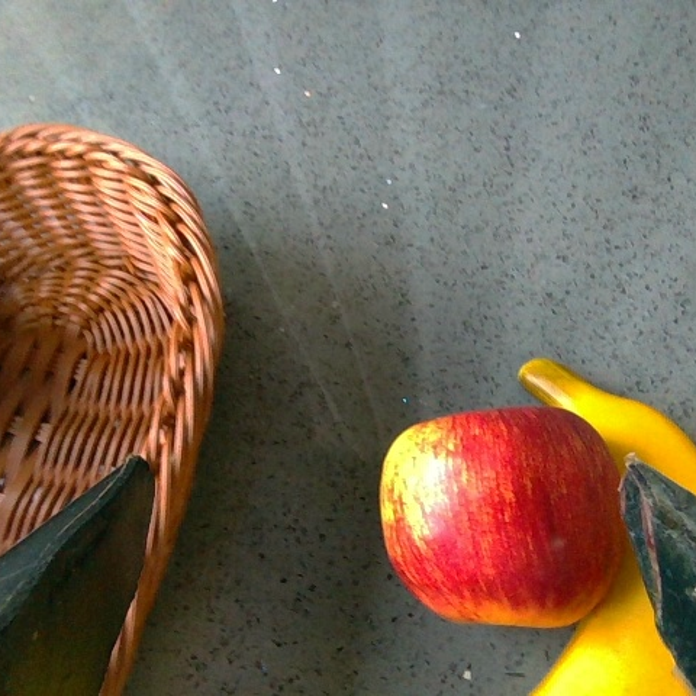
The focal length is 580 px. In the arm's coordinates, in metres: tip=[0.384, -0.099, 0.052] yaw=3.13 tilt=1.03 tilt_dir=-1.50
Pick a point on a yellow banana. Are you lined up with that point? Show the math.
Yellow banana: at (615, 656)
Where the gripper would land if it went straight down: (388, 557)
Offset right in the image ≈ 0.063 m
Offset up in the image ≈ -0.025 m
Image right, in the arm's axes = (cos(yaw), sin(yaw)) = (cos(3.13), sin(3.13)) = (-1.000, 0.012)
Image up, in the arm's axes = (-sin(yaw), cos(yaw)) = (-0.012, -1.000)
Move = offset right × image right + offset up × image up = 0.063 × (-1.000, 0.012) + (-0.025) × (-0.012, -1.000) = (-0.063, 0.026) m
Goal = tip + move = (0.384, -0.099) + (-0.063, 0.026) = (0.321, -0.073) m
Distance to move = √((-0.063)² + 0.026²) = 0.068 m
Lined up (within 0.02 m)? 0.068 ≥ 0.02, so no
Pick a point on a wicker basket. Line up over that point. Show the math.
Wicker basket: at (80, 239)
Where the gripper would land if it went straight down: (388, 557)
Offset right in the image ≈ -0.151 m
Offset up in the image ≈ 0.159 m
Image right, in the arm's axes = (cos(yaw), sin(yaw)) = (cos(3.13), sin(3.13)) = (-1.000, 0.012)
Image up, in the arm's axes = (-sin(yaw), cos(yaw)) = (-0.012, -1.000)
Move = offset right × image right + offset up × image up = -0.151 × (-1.000, 0.012) + 0.159 × (-0.012, -1.000) = (0.149, -0.161) m
Goal = tip + move = (0.384, -0.099) + (0.149, -0.161) = (0.533, -0.260) m
Distance to move = √(0.149² + (-0.161)²) = 0.219 m
Lined up to begin with (within 0.02 m)? 0.219 ≥ 0.02, so no
